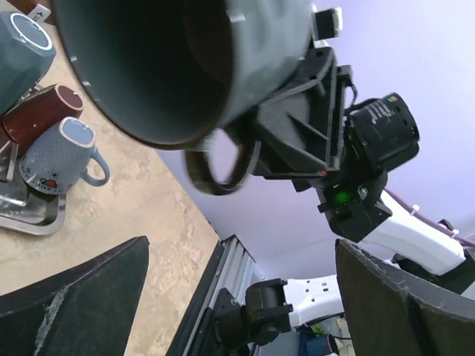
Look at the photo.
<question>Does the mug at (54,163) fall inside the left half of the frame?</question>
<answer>yes</answer>
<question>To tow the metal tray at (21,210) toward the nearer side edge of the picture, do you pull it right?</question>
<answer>no</answer>
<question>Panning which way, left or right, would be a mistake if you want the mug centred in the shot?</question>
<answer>right</answer>
